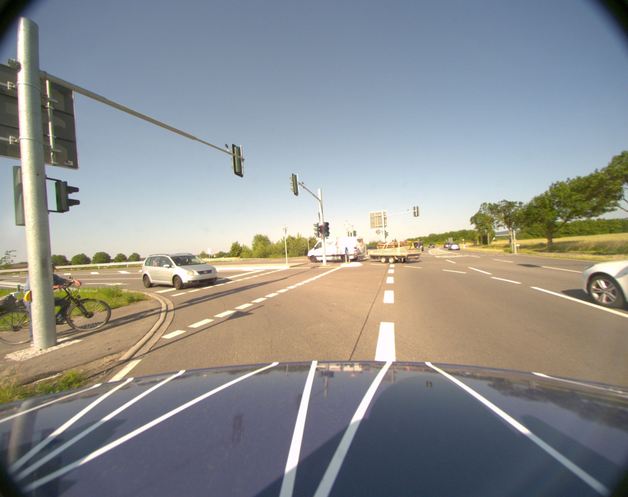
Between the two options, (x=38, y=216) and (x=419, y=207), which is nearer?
(x=38, y=216)

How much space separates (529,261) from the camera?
1550 centimetres

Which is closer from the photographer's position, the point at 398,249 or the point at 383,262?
the point at 398,249

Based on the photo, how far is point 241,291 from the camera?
29.6ft

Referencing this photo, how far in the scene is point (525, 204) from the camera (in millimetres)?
42311

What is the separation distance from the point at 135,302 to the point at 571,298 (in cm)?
1316

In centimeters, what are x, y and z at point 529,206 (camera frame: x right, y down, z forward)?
(3463, -723, 3570)

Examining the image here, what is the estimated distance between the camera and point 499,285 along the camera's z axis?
7674mm

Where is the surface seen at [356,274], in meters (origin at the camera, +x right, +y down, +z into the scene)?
(2.28, 1.29, 12.30)

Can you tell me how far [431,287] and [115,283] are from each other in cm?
1929

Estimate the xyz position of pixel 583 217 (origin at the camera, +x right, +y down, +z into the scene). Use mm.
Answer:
(34604, -4298, 28445)

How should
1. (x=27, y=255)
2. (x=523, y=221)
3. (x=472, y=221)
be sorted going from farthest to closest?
(x=472, y=221)
(x=523, y=221)
(x=27, y=255)

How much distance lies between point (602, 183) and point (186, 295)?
36365mm

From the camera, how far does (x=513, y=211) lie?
153 feet

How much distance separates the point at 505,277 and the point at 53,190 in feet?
46.4

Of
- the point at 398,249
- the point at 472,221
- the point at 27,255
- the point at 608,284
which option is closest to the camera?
the point at 27,255

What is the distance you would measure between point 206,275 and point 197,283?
0.63 meters

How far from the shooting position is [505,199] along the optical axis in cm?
4457

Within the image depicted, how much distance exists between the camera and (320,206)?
687 inches

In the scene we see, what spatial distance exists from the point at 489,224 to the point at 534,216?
25.1m

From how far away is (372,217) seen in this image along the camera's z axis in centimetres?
3027

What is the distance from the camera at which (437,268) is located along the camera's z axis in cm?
1336

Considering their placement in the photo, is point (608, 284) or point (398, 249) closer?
point (608, 284)
